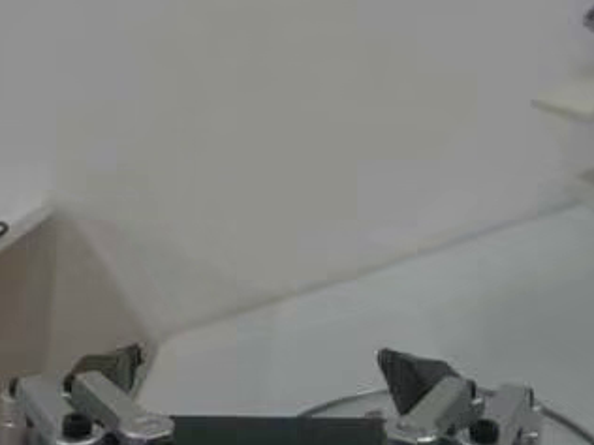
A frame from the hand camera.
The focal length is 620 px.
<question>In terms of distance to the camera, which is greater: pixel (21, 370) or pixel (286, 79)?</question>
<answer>pixel (21, 370)</answer>
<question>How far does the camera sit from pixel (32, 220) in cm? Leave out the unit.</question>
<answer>66.5</answer>
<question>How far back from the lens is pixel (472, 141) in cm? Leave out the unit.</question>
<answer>66.5</answer>
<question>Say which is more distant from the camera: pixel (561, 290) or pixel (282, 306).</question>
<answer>pixel (282, 306)</answer>
